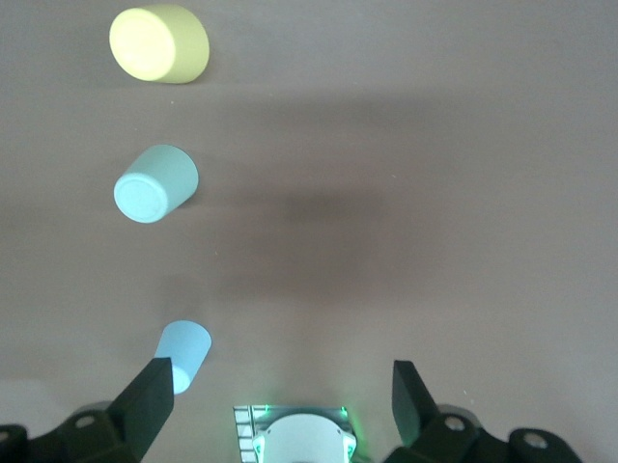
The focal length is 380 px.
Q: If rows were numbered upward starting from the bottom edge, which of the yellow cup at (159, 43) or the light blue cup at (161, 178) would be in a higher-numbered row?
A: the yellow cup
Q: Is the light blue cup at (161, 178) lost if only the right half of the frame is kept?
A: yes
